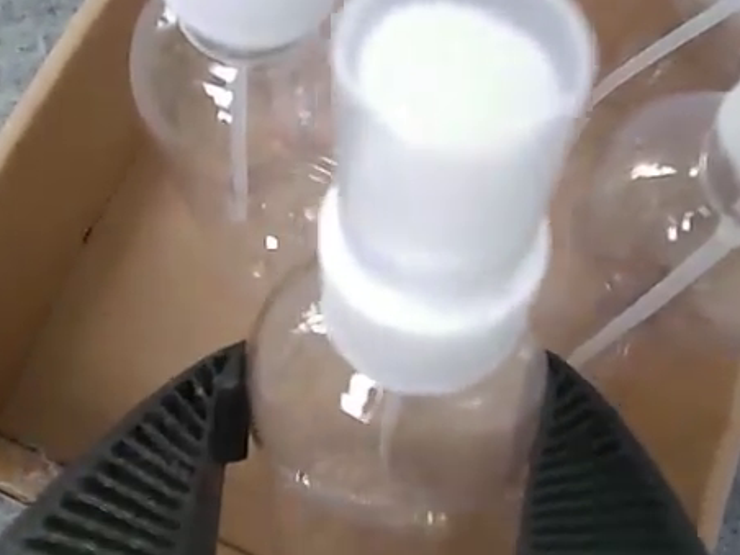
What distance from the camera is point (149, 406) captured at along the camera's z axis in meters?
0.12

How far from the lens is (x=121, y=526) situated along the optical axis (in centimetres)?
9.2

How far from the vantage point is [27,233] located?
0.586 ft

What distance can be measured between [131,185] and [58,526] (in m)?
0.14

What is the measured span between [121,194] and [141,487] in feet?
0.43

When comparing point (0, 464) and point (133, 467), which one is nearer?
point (133, 467)

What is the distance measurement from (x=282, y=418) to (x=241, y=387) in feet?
0.04

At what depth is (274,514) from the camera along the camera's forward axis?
184mm

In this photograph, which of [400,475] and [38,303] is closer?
[400,475]

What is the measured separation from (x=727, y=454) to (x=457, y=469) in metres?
0.06

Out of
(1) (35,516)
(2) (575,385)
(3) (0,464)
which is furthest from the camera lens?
(3) (0,464)

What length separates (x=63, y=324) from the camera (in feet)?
0.65

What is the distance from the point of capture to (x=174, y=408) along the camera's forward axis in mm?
116

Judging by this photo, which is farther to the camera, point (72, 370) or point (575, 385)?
point (72, 370)

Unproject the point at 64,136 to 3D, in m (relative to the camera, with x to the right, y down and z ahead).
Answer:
(-0.077, -0.035, 0.182)

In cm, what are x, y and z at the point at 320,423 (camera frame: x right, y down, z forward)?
(-0.7, 2.2, 11.0)

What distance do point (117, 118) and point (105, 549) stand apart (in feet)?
0.47

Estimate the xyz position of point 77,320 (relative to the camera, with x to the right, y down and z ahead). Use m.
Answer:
(-0.079, 0.011, 0.197)

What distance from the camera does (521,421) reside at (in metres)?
0.12

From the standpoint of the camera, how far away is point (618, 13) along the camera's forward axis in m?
0.19

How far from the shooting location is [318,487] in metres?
0.12

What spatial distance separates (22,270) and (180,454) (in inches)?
3.93

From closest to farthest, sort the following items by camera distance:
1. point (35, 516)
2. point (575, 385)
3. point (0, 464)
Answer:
point (35, 516) < point (575, 385) < point (0, 464)
